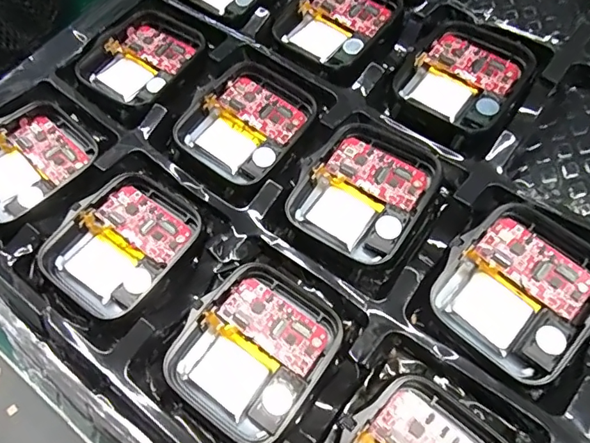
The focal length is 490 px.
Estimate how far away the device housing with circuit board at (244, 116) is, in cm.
16.6
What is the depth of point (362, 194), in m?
0.146
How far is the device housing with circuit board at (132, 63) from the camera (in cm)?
18.6
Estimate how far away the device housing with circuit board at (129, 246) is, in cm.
14.8
